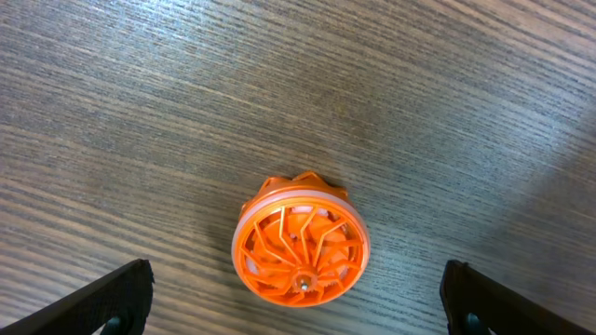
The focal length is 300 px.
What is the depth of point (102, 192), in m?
0.125
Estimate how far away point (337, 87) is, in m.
0.114
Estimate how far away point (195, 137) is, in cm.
11.8
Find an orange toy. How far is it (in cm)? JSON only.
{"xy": [301, 245], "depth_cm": 10.7}
